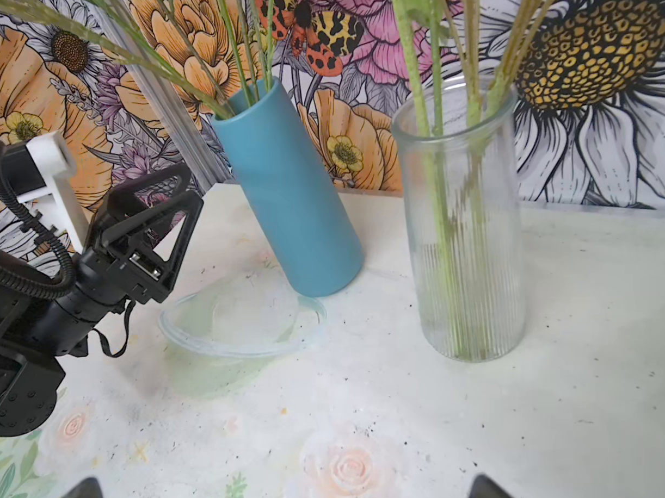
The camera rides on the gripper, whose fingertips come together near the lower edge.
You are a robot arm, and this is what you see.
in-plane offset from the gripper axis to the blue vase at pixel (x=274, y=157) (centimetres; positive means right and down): [-1.3, -3.5]
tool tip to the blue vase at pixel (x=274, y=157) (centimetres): 28.9
